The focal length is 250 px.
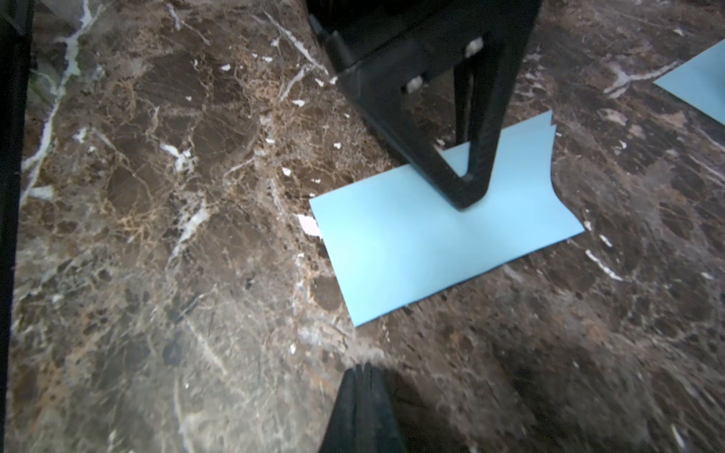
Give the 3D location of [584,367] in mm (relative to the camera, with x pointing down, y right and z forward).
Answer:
(50, 90, 101)

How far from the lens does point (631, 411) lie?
0.10 m

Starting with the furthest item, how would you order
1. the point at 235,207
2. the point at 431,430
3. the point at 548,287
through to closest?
the point at 235,207, the point at 548,287, the point at 431,430

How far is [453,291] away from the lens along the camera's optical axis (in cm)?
11.5

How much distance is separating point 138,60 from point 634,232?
0.34m

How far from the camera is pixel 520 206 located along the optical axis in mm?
131

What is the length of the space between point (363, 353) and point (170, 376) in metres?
0.08

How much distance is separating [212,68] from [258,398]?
20.7cm

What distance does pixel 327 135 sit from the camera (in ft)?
0.52

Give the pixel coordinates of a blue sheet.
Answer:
[696, 88]

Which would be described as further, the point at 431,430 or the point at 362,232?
the point at 362,232

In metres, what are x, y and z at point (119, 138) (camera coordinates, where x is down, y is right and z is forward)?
(-0.055, -0.150, 0.159)

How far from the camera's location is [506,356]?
0.10m

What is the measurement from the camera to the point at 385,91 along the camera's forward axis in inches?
3.11

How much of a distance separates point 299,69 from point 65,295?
18.0 centimetres

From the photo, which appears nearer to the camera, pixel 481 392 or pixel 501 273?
pixel 481 392

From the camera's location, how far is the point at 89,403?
9.8 cm

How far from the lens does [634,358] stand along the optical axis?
0.10 meters
